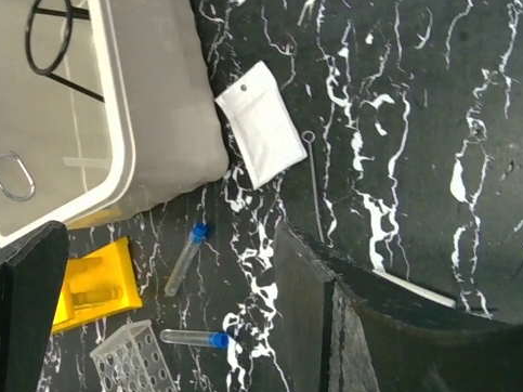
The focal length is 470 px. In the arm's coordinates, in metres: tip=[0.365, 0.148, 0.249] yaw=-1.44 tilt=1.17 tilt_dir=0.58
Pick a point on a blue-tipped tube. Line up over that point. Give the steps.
Blue-tipped tube: at (199, 231)
Going straight down, the gripper lands at: (426, 225)
Offset right in the image ≈ -0.200 m
Offset up in the image ≈ -0.004 m
Image right, in the arm's axes = (cos(yaw), sin(yaw)) = (cos(-1.44), sin(-1.44)) = (0.130, -0.991)
Image up, in the arm's axes = (-sin(yaw), cos(yaw)) = (0.991, 0.130)
Move = offset right × image right + offset up × image up = -0.200 × (0.130, -0.991) + (-0.004) × (0.991, 0.130) = (-0.030, 0.198) m
Goal = tip + move = (0.365, 0.148) + (-0.030, 0.198) = (0.335, 0.346) m
Length of the move = √((-0.030)² + 0.198²) = 0.200 m
Lined up to begin with (within 0.02 m)? 0.200 ≥ 0.02, so no
